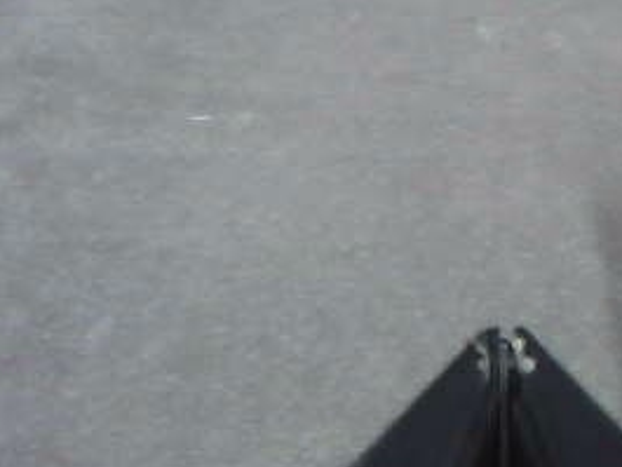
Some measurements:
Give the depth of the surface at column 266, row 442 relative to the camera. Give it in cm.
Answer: ~28.1cm
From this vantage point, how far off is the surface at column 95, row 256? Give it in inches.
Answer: ~13.7in
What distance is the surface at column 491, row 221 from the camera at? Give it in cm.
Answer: ~34.2cm
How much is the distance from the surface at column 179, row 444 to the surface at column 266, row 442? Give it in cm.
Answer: ~2.2cm
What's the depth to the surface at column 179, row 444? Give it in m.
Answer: ~0.285m
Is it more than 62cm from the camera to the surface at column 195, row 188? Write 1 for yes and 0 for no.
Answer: 0
